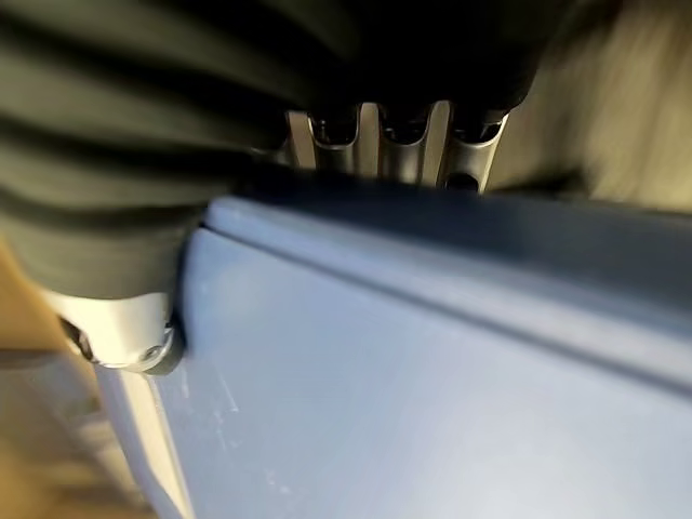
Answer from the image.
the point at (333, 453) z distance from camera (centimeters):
8.2
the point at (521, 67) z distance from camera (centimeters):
7.2
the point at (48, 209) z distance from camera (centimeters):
6.3
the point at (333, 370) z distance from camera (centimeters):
7.2
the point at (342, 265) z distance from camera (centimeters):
6.0
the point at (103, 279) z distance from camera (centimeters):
7.8
